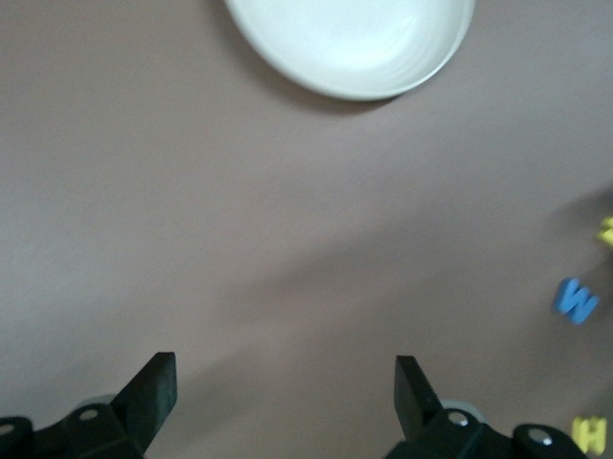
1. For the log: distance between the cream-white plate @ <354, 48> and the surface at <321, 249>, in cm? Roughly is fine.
16
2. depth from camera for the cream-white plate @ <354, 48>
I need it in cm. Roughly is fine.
29
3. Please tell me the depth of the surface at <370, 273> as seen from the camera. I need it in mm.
301
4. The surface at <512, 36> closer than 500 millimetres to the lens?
yes
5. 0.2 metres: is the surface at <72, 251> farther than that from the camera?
yes
